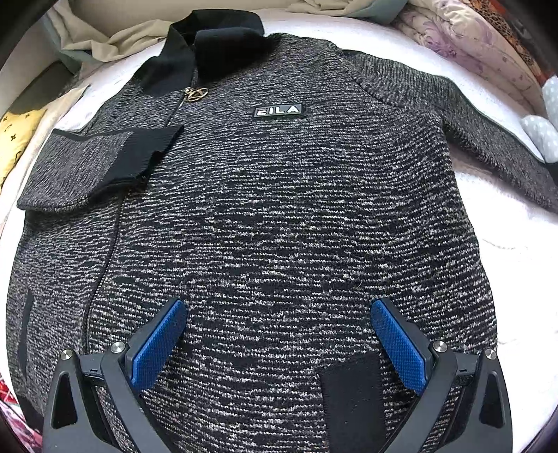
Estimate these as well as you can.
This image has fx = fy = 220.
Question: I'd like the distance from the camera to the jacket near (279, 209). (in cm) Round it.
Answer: ~12 cm

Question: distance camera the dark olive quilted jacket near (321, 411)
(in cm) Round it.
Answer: I don't see a dark olive quilted jacket.

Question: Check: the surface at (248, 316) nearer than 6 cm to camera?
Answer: no

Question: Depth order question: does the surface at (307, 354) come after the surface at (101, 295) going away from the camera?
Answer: no

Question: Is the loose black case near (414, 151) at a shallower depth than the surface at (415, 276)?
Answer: There isn't a loose black case in this view.

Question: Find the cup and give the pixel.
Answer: No cup in view, so I can't say.

